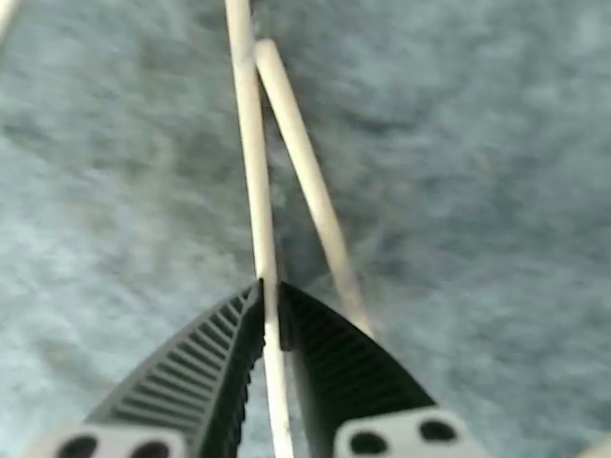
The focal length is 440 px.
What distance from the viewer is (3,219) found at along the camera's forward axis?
136 millimetres

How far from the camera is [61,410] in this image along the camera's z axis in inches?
6.23

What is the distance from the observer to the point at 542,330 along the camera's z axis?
0.12 metres

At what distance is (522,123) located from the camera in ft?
0.34

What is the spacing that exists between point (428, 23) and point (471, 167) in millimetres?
35

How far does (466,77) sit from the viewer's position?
10.3 cm

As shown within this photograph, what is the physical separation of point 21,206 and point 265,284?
7.8 cm

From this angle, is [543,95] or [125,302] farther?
[125,302]

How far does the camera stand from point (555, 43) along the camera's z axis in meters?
0.10

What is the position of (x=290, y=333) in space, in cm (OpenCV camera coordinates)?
(-0.4, 2.6, 11.2)

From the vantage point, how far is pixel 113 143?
0.12 m

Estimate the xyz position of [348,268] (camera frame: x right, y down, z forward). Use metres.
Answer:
(0.012, 0.011, 0.123)

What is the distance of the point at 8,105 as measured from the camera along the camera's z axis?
0.405 ft

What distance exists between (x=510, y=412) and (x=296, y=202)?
9.1 centimetres

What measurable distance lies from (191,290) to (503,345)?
0.09 metres

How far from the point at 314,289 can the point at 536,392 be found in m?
0.07

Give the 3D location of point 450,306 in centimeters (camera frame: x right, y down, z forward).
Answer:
(4.1, 2.2, 12.3)

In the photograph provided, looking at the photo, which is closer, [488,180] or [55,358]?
[488,180]

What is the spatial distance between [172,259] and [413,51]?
0.09m

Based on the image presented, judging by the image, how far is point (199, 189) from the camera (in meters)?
0.12

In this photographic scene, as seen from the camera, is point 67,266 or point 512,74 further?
point 67,266
